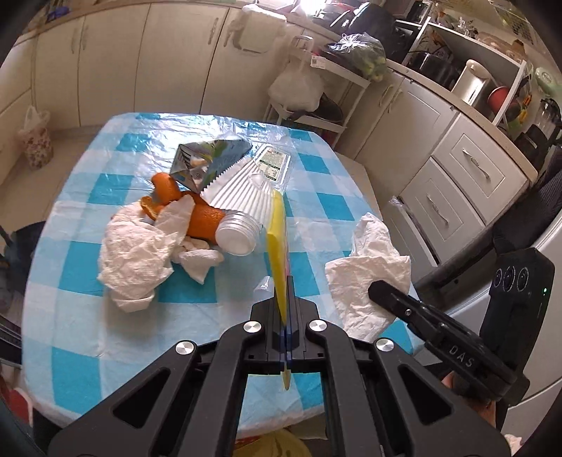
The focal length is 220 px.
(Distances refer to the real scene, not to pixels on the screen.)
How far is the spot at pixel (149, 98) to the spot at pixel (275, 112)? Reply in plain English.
The segment joining the spot at pixel (149, 98) and the spot at pixel (275, 112) has a length of 65.6 cm.
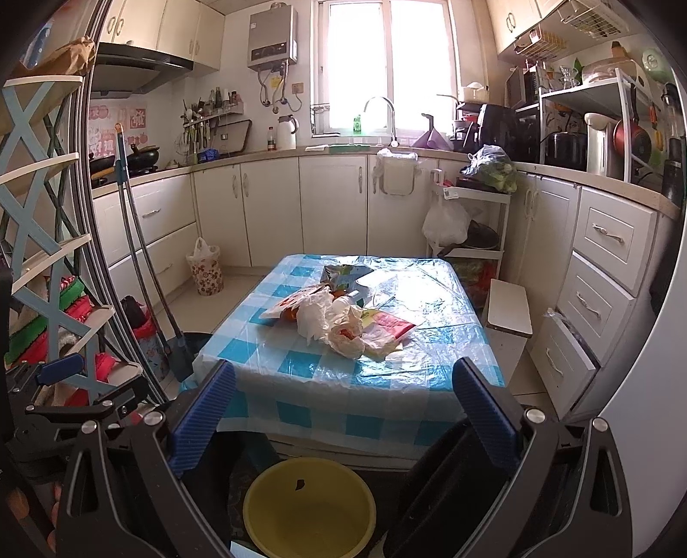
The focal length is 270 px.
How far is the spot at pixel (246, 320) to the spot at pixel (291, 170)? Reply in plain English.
The segment joining the spot at pixel (246, 320) and the spot at pixel (291, 170) has a length of 110.7 cm.
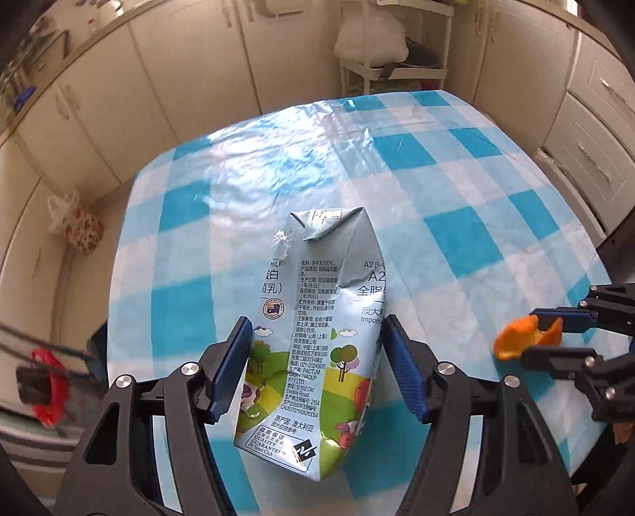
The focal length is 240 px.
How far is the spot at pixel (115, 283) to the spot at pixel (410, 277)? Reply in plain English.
The segment joining the spot at pixel (115, 283) and the spot at pixel (410, 277) has a length of 24.2 cm.
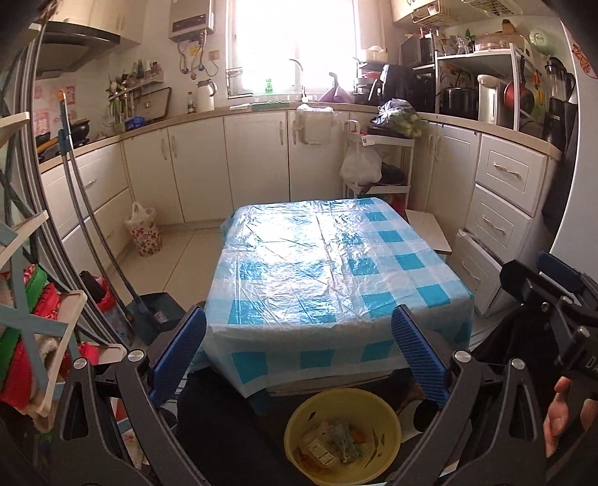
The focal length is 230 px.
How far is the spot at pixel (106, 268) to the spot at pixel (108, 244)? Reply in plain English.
The segment joining the spot at pixel (106, 268) and the spot at pixel (108, 244) has a length of 14.5 cm.
